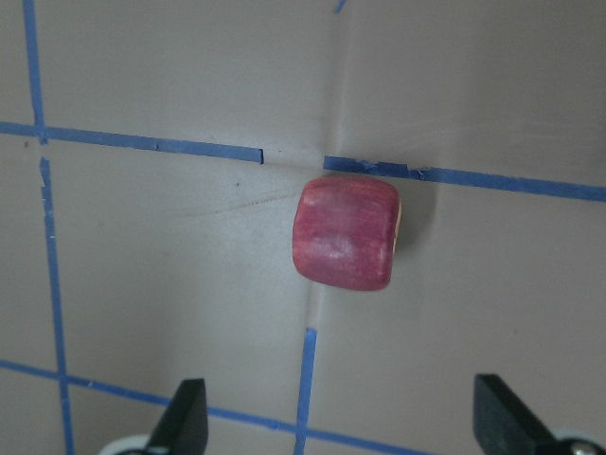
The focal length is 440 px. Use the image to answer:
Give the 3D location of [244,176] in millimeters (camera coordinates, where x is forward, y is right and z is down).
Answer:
(337, -46, -39)

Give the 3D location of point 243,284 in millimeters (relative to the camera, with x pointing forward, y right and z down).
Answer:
(363, -50, 47)

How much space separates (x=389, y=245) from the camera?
0.264 meters

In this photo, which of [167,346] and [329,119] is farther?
[167,346]

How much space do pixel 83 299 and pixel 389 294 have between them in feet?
0.899

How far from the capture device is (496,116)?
29.0 centimetres

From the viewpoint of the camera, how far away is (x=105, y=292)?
0.394 metres

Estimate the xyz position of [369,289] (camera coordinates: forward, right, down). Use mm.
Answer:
(280, 41, 39)

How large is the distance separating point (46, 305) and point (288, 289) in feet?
0.774

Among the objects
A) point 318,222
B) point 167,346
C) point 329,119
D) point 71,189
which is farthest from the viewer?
point 167,346

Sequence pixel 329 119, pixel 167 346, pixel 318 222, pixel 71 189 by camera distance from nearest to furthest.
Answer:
pixel 318 222 < pixel 329 119 < pixel 71 189 < pixel 167 346

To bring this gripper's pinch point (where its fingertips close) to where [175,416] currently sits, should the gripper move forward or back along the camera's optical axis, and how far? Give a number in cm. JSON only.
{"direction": "back", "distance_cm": 4.0}

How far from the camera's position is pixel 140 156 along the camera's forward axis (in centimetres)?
35.0

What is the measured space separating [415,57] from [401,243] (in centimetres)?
12.9

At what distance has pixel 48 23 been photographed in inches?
13.17

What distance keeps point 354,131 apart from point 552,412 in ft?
0.870

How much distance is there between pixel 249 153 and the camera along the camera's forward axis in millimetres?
330

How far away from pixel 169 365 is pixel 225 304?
0.088m

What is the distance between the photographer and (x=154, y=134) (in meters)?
0.342

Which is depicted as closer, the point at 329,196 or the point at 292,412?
the point at 329,196

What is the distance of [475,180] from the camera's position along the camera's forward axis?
304mm

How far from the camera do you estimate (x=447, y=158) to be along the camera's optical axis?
0.996ft

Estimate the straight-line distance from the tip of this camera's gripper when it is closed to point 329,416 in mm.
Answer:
247

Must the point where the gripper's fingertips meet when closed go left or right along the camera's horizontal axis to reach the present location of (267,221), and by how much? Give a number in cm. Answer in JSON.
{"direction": "left", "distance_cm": 4.1}

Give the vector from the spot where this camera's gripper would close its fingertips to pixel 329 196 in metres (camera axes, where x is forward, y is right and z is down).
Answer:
(0.112, 0.004, -0.077)

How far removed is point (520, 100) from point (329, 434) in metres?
0.307

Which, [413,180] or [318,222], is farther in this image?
[413,180]
